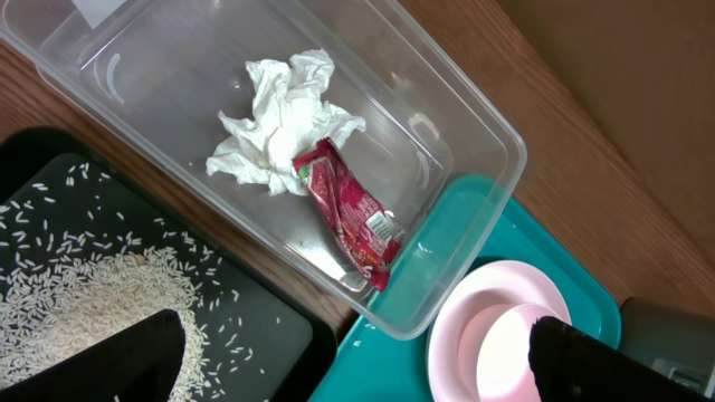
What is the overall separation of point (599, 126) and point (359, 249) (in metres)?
0.38

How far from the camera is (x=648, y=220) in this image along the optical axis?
0.50 meters

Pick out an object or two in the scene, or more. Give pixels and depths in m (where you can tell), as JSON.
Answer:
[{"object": "tissue", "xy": [279, 127], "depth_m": 0.272}, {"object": "clear tub", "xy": [469, 145]}, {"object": "red wrapper", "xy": [349, 210], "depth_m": 0.306}]

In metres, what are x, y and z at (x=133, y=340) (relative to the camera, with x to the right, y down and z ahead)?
(-0.047, 0.029, 0.075)

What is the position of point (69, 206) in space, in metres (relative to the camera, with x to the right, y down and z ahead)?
(-0.213, 0.003, 0.265)

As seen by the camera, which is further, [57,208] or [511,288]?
[511,288]

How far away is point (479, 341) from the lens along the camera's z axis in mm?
333

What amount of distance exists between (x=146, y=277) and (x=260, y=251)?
0.09 meters

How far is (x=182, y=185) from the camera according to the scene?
29.4 cm

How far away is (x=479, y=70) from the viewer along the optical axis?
414 millimetres

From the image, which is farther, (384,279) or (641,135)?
(641,135)

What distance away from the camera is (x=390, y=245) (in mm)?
340

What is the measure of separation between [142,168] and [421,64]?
235mm

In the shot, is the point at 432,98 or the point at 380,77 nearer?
the point at 432,98

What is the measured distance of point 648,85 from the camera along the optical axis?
389mm

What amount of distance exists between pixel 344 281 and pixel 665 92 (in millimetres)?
393

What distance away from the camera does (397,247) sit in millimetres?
344

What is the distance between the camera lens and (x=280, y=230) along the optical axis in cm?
31.7
